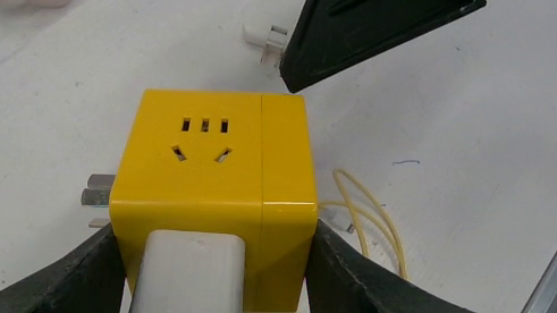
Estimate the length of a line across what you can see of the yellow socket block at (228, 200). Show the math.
Real span ≈ 5.6 cm
Edges: (112, 195), (316, 205)
Span in the image = √((316 - 112)² + (205 - 195)²) = 204 px
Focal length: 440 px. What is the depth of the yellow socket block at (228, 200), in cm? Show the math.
Depth = focal length × real span / span in the image = 440 × 5.6 / 204 = 12.1 cm
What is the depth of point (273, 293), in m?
0.139
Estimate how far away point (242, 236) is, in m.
0.123
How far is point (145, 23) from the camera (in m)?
0.387
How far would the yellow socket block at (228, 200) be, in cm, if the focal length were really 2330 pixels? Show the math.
Depth = focal length × real span / span in the image = 2330 × 5.6 / 204 = 64.0 cm
